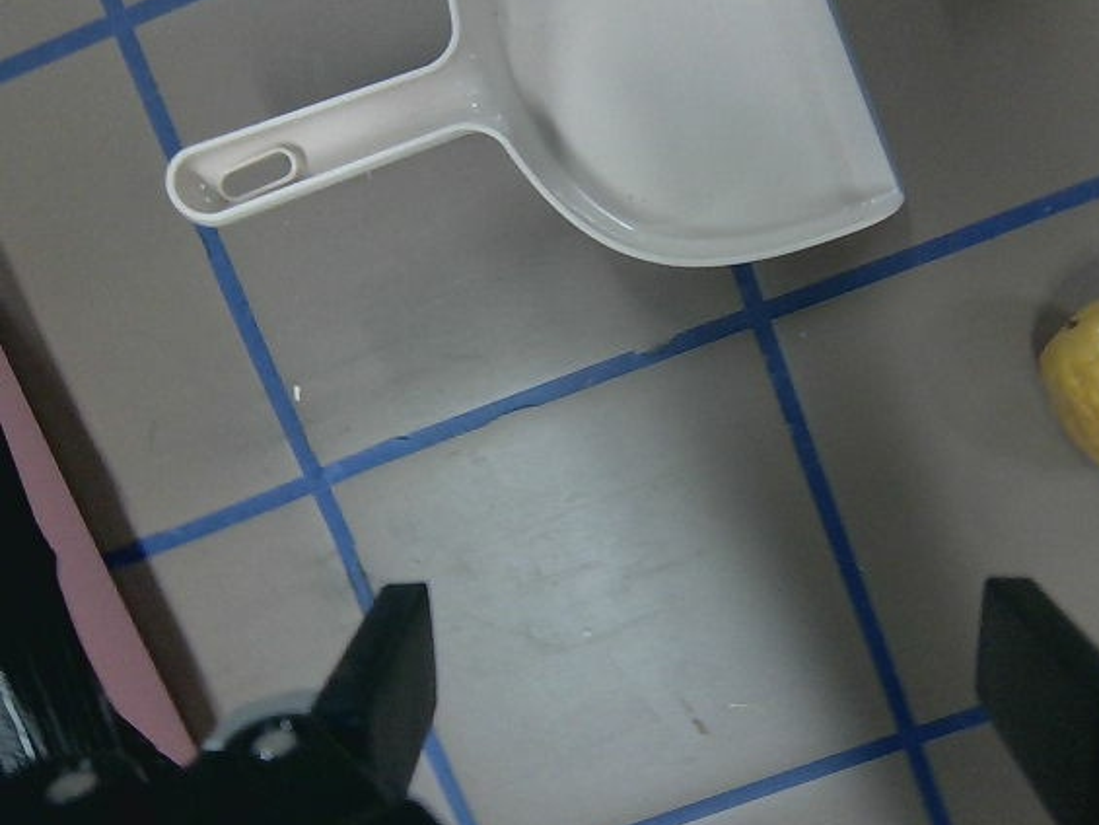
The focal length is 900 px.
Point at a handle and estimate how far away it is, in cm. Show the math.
Location: (253, 170)
Edge pixels: (169, 196), (484, 82)
Size in the image = √((484 - 169)² + (196 - 82)²) = 335 px
Real size ≈ 13.7 cm
Depth = focal length × real size / size in the image = 900 × 13.7 / 335 = 36.8 cm
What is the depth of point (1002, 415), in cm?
45.1
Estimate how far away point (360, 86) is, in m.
0.441
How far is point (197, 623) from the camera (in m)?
0.453
